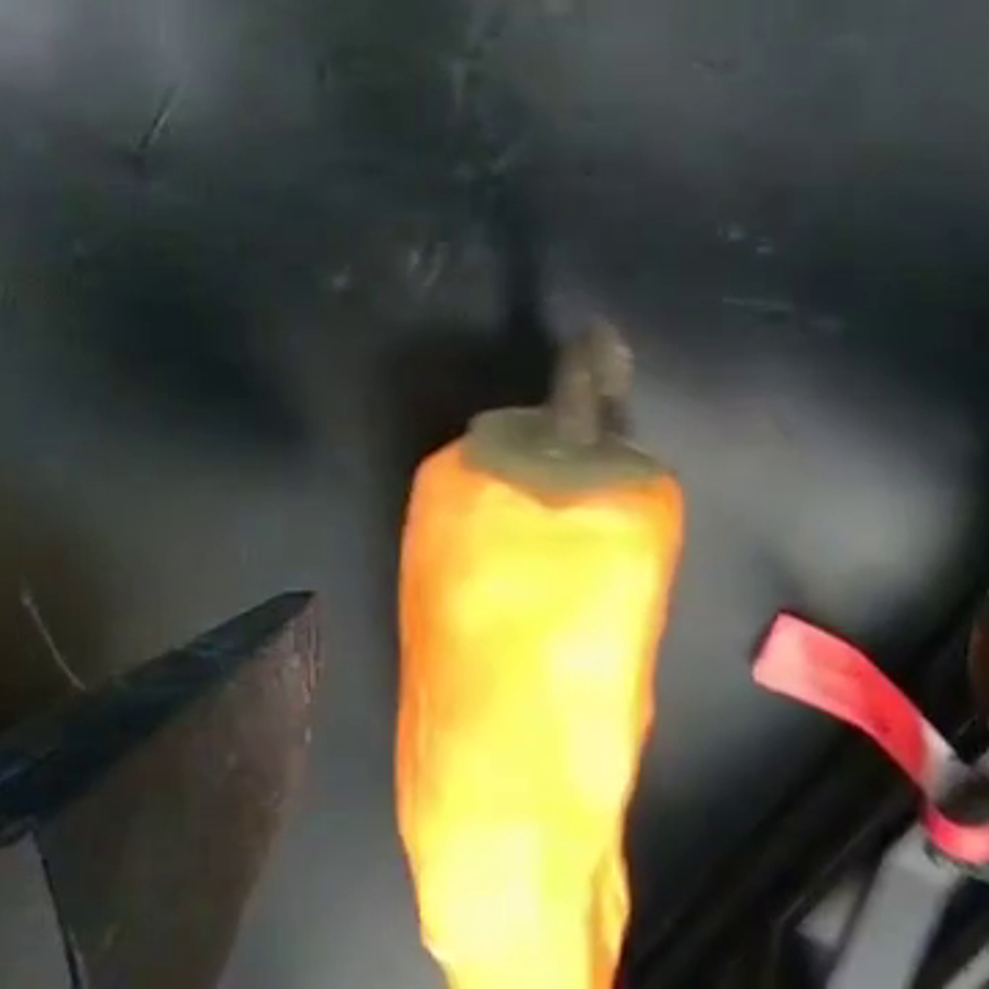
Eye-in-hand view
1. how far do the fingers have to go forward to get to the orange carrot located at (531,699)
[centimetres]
0.5 cm
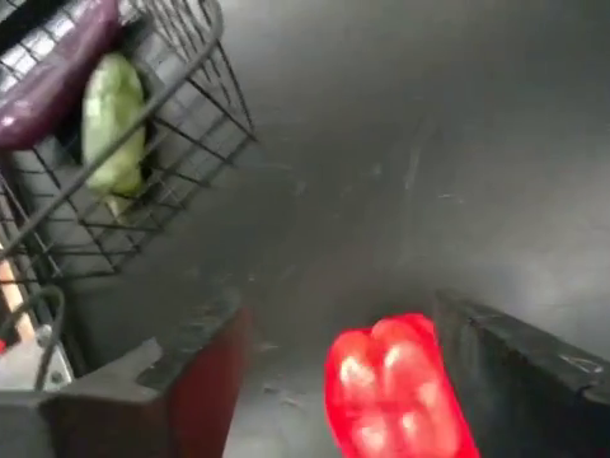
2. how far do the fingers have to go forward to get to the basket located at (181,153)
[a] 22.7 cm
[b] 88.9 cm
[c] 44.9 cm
[a]
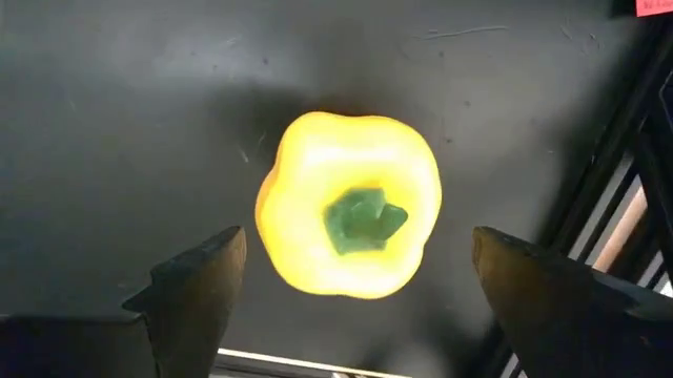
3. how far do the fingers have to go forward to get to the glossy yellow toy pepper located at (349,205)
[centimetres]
2.2 cm
